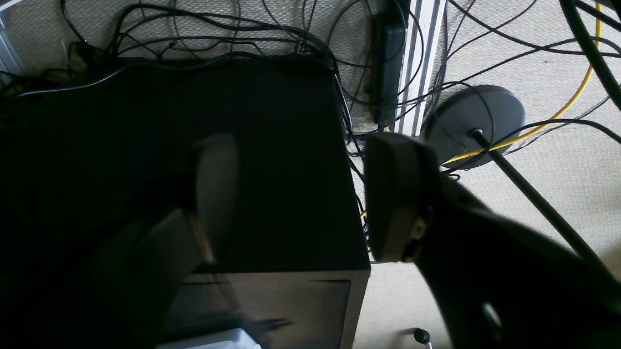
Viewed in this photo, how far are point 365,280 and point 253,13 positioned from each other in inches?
19.95

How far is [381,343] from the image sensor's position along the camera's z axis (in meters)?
1.334

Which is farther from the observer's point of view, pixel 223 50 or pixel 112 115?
pixel 223 50

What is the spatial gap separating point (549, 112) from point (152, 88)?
84.2 centimetres

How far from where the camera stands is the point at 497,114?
69.0 centimetres

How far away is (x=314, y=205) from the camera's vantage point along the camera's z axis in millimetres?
286

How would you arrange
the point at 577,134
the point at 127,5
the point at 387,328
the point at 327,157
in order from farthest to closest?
the point at 387,328 → the point at 577,134 → the point at 127,5 → the point at 327,157

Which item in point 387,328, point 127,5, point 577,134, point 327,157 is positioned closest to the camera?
point 327,157

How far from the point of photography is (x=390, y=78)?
0.582m

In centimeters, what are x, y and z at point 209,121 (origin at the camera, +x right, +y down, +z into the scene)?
(-13.8, -7.2, 40.8)

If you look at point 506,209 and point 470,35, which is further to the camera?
point 506,209

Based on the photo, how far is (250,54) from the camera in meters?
0.586

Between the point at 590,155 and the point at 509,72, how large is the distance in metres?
0.406

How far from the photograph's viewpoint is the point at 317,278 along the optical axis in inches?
9.71

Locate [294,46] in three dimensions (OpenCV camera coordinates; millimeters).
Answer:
(-32, -249, 580)

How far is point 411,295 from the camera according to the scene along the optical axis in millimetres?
1103

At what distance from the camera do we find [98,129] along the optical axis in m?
0.397

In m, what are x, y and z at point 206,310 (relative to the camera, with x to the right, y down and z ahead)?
(-0.098, 0.128, 0.283)

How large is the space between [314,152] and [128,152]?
0.728 feet

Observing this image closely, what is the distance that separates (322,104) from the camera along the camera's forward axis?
43.9cm

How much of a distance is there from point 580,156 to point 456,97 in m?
0.447

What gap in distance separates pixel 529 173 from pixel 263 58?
0.785m

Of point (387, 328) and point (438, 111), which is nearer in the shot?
point (438, 111)
